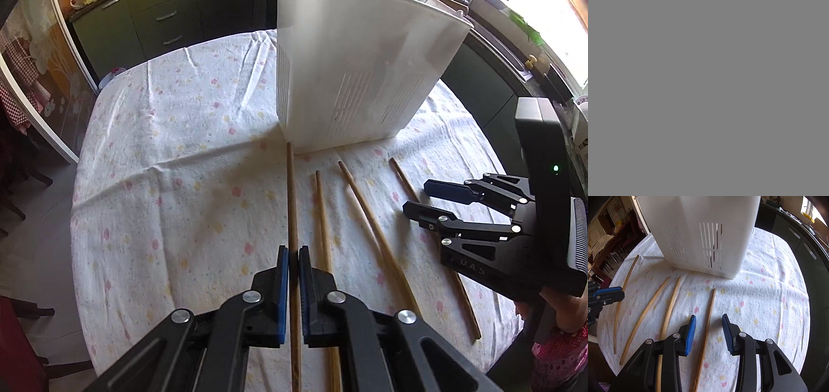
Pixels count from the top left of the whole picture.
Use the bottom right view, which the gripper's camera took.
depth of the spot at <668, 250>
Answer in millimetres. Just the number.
126

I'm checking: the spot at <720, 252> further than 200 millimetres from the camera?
no

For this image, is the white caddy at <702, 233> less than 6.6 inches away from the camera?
yes

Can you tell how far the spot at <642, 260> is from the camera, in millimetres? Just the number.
203

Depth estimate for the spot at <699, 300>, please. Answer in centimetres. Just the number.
14.2

